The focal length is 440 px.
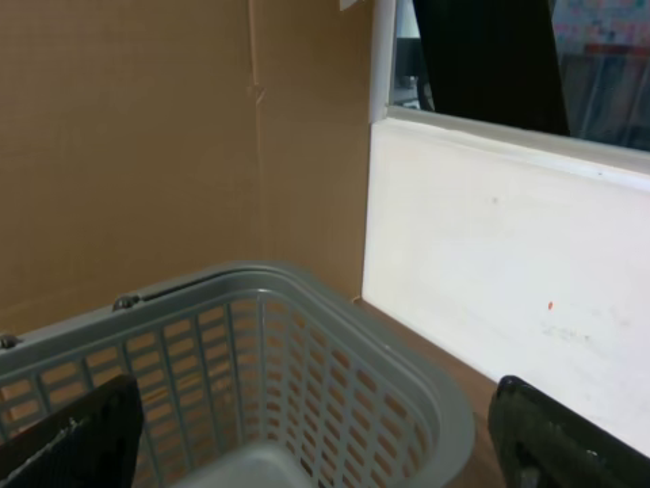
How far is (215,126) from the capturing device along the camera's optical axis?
561mm

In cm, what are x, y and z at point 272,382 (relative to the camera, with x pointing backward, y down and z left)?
(-50.3, 15.9, 6.0)

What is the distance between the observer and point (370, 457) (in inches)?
15.34

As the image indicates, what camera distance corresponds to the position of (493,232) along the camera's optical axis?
632 mm

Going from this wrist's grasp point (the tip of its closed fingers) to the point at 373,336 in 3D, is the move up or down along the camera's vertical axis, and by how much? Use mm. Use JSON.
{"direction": "down", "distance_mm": 42}

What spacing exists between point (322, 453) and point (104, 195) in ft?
1.24

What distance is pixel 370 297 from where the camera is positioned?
878 mm

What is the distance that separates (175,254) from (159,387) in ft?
0.67

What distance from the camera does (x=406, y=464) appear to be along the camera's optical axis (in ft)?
1.11

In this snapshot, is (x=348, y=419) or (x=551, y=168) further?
(x=551, y=168)

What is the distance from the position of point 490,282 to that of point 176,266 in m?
0.45

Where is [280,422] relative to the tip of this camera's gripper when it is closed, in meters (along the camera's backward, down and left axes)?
(-0.423, 0.177, 0.049)

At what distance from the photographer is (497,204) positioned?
61.7 centimetres

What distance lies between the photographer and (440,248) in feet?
2.33

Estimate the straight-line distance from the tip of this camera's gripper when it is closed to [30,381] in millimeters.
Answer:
369

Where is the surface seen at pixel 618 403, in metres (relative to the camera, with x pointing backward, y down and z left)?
(-0.566, 0.203, -0.373)

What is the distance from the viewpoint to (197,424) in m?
0.48

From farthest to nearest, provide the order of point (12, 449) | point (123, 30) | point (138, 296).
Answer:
point (123, 30) → point (138, 296) → point (12, 449)

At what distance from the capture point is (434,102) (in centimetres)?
68.7

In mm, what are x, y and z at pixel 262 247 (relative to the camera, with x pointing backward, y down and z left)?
(-681, 5, 98)

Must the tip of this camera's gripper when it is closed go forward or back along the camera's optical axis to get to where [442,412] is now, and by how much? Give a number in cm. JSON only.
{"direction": "forward", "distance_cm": 19.9}

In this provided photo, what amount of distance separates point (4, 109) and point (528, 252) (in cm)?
63.0

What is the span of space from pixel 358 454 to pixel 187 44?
481mm

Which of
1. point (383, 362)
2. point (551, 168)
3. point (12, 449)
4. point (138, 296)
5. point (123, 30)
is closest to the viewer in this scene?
point (12, 449)

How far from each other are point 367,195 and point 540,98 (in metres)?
0.32

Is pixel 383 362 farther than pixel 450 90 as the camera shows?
No
